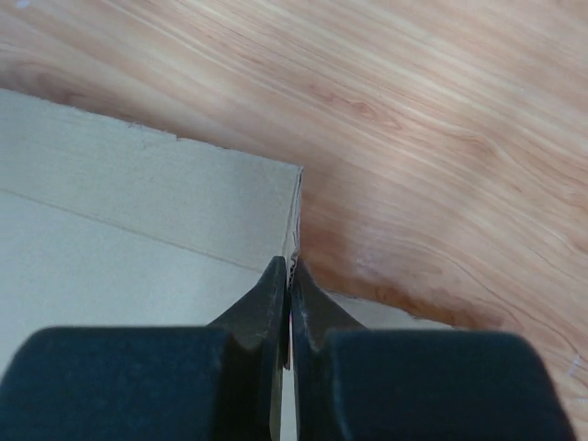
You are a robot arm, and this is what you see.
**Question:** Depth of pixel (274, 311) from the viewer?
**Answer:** around 9.0 cm

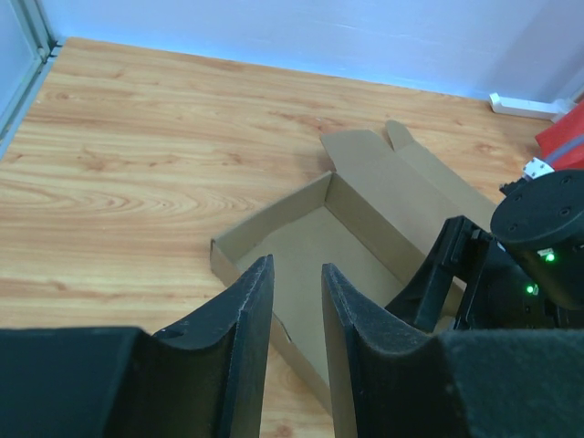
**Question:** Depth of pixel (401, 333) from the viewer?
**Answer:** around 7.6 cm

